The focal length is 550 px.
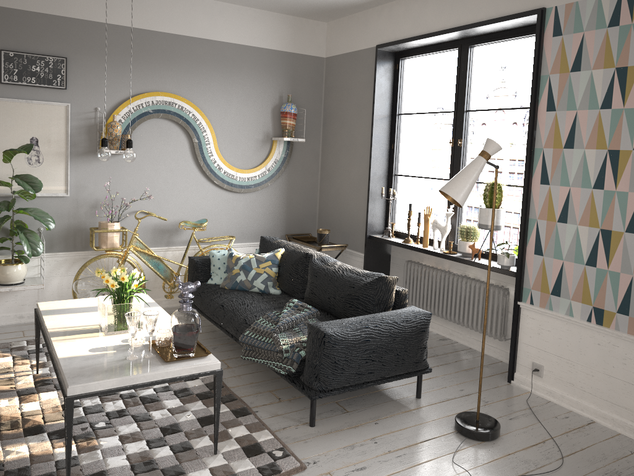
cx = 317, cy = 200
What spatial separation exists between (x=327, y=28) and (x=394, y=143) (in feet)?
5.33

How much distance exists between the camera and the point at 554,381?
367 centimetres

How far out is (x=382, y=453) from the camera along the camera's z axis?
9.56 feet

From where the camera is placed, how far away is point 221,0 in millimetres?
5329

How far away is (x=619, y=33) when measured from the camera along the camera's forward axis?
329 centimetres

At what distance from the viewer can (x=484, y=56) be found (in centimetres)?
4332

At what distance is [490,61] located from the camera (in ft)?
141

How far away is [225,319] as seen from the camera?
13.4 feet

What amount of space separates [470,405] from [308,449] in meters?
1.21

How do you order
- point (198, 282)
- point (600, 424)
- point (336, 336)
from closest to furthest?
1. point (198, 282)
2. point (336, 336)
3. point (600, 424)

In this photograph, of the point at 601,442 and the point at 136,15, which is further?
the point at 136,15

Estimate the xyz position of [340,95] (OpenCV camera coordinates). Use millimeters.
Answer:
(246, -1109, 5804)

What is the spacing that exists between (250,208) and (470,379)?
2.82 metres

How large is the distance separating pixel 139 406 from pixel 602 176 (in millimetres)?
3144

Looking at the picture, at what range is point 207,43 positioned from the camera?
533 cm

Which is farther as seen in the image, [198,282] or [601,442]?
[601,442]

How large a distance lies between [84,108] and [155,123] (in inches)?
24.8

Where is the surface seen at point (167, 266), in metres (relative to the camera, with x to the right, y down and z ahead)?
(-1.40, 0.62, 5.14)

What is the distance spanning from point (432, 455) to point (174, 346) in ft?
4.86

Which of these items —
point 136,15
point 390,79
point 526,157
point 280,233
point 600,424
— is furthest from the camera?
point 280,233

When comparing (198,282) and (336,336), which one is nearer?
(198,282)

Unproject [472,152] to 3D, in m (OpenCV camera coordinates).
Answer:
(12.62, -3.87, 44.39)

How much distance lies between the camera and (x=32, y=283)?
4.51m
